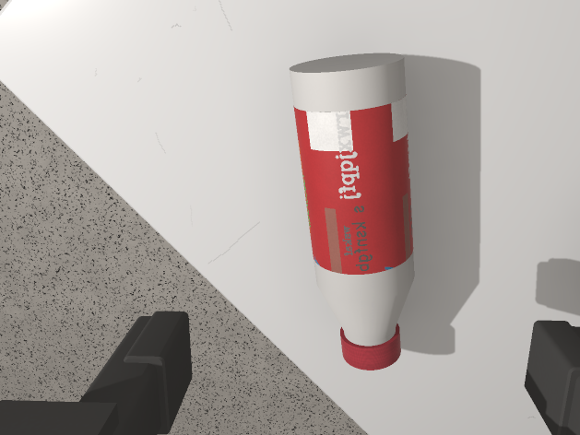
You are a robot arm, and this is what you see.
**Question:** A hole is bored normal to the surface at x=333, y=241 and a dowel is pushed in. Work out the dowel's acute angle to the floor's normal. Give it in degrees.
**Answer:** ~28°

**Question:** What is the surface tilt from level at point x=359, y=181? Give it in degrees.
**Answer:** ~6°

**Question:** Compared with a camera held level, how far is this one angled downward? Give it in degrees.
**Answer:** ~65°

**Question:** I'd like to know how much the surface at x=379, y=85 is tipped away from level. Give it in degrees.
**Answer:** ~34°

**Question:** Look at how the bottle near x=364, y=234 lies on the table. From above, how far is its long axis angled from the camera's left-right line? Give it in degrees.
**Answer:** ~82°

